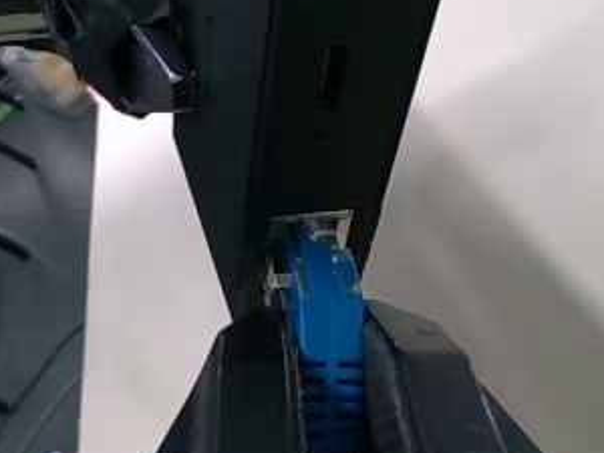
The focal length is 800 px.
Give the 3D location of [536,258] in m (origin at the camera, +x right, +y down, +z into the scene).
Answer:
(0.068, 0.010, 0.237)

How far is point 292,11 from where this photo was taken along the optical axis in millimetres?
85

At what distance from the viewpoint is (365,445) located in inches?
3.09

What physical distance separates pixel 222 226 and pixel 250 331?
0.034 m

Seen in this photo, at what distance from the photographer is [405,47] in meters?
0.092

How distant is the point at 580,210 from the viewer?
242 millimetres

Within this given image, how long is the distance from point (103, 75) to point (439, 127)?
18.9 cm

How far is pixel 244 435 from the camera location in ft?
0.218

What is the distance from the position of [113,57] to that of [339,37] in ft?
0.159

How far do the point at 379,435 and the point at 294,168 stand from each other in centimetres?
3.9

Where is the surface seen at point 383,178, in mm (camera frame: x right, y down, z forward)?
(10, -6, 105)

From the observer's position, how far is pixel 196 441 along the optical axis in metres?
0.068

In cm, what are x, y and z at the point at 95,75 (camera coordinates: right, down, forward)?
(-3.4, -2.5, 13.1)

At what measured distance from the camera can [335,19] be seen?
0.087 metres

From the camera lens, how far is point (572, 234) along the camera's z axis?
237 mm

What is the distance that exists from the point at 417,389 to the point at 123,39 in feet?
0.244

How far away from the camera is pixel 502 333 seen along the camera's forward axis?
0.740 feet
